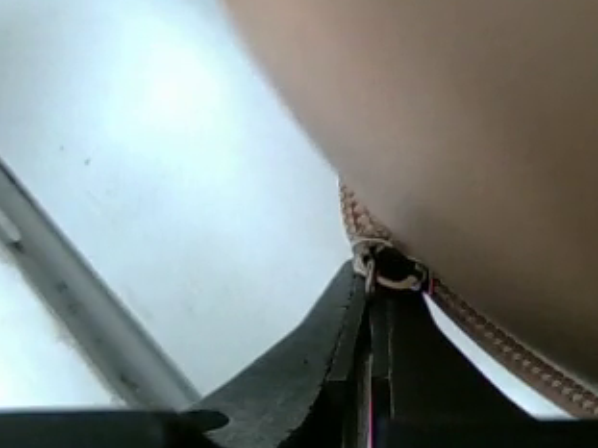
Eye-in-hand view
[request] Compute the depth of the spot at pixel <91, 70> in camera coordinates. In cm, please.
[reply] Around 29.2 centimetres
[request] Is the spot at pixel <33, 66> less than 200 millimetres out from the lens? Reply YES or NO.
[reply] NO
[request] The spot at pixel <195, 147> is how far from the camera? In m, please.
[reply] Around 0.272 metres
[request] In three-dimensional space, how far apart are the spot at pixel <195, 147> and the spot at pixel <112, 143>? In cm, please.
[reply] Around 3.5 centimetres
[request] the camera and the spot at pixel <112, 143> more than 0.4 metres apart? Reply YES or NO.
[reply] NO
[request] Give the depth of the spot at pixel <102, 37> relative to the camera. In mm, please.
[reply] Around 290 millimetres
